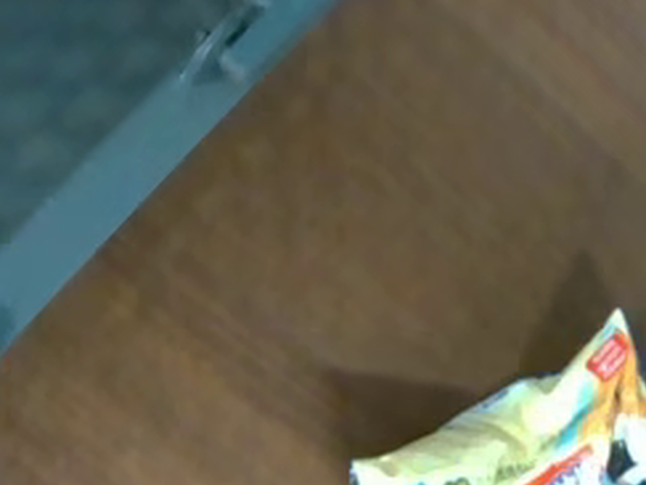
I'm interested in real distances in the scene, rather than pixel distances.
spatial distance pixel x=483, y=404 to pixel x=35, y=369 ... 25.4cm
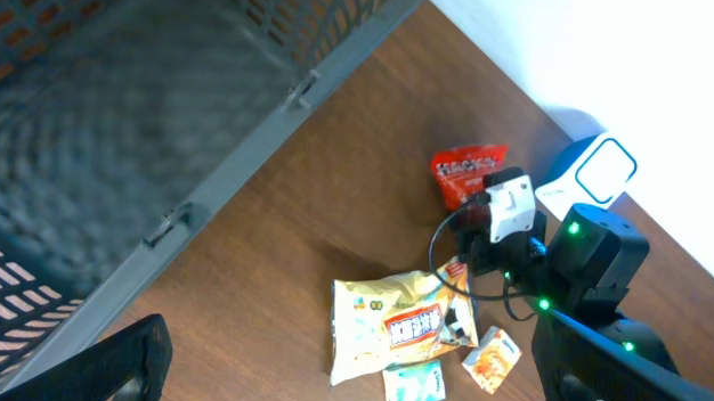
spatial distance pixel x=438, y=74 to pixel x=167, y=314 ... 50.4cm
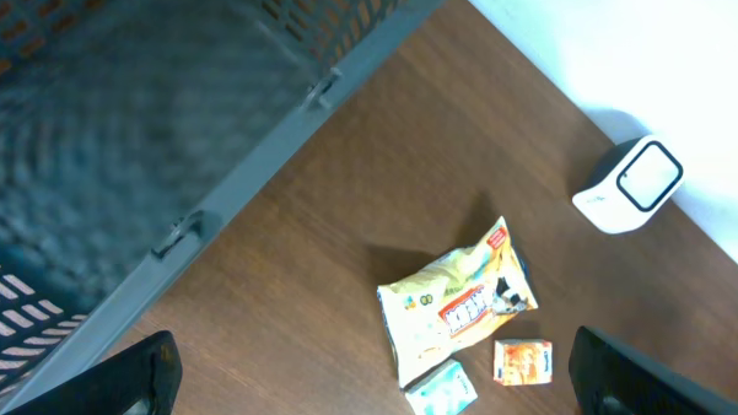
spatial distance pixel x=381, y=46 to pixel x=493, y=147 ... 38.5cm
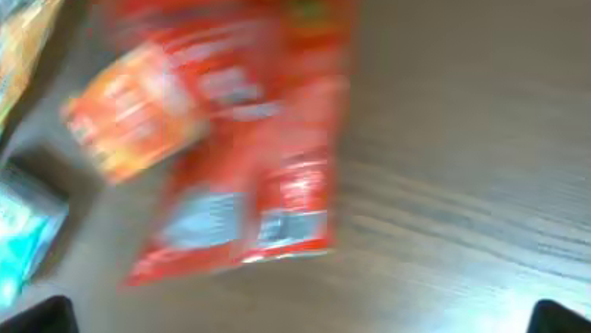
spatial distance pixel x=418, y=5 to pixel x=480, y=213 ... 11.2cm
